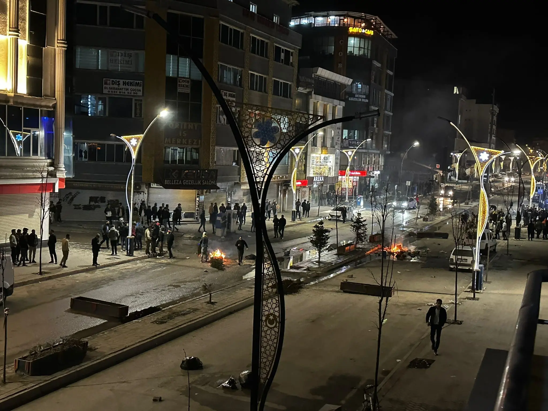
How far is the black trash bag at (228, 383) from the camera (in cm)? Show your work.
Edges: (218, 386), (237, 389)
Real span ≈ 40.8 cm
Span in pixels = sqrt((237 - 218)^2 + (389 - 386)^2) = 19 px
Focal length ≈ 610 px
Distance from the camera = focal length * real span / span in pixels = 610 * 40.8 / 19 = 1309.9 cm
